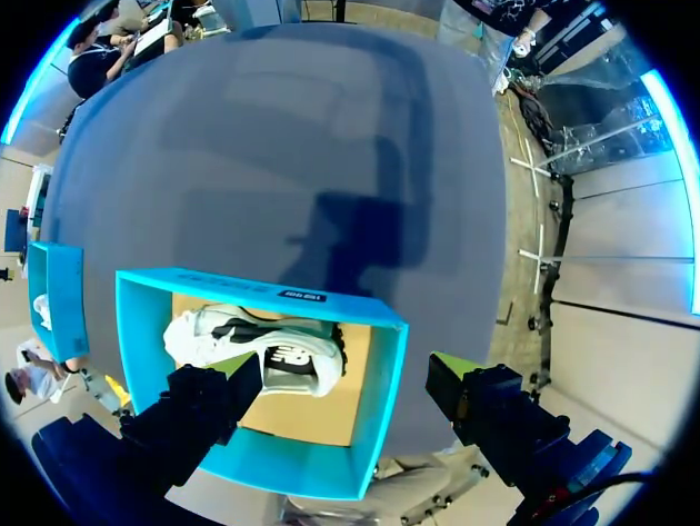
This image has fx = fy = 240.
How far from the camera would you say point (471, 288) is?
A) 37 centimeters B) 69 centimeters
Answer:
A)
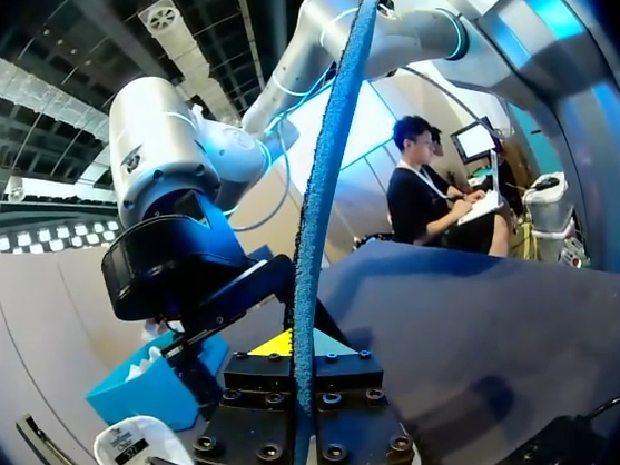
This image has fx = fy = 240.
How far from the camera would you say the insole at (320, 224) is?
A) 7 centimeters B) 4 centimeters
Answer:
A)
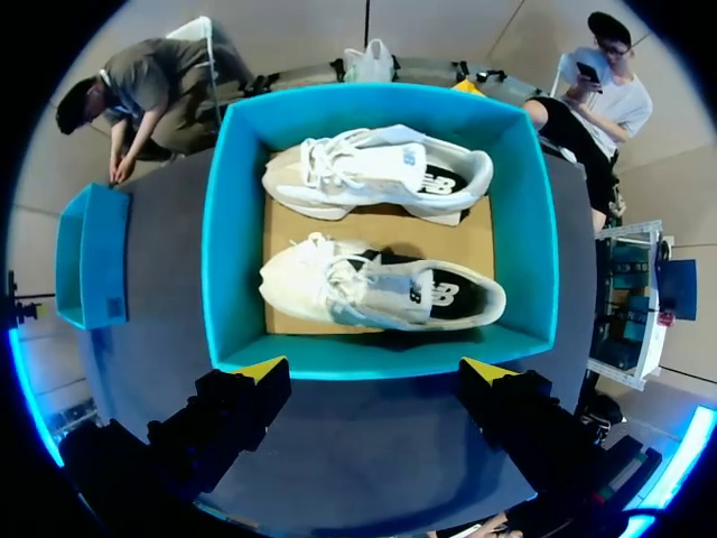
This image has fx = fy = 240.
How far from the camera would you say point (384, 149) is?
A) 24 centimeters B) 14 centimeters
Answer:
A)
